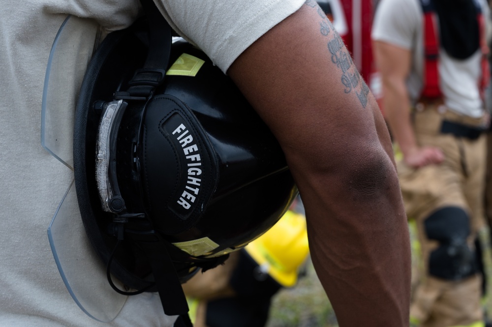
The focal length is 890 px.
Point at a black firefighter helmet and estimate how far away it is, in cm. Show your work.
Location: (169, 163)
Endpoints: (140, 20), (187, 310)
Apparent span = sqrt((187 - 140)^2 + (310 - 20)^2) = 294 px
Actual span ≈ 32.3 cm
Depth = focal length * actual span / apparent span = 890 * 32.3 / 294 = 97.8 cm
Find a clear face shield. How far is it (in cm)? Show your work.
Location: (61, 146)
Endpoints: (68, 16), (90, 316)
Apparent span = sqrt((90 - 68)^2 + (316 - 16)^2) = 301 px
Actual span ≈ 32.7 cm
Depth = focal length * actual span / apparent span = 890 * 32.7 / 301 = 96.7 cm
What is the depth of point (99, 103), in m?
0.970
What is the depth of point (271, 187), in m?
1.018
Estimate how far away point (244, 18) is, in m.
0.893
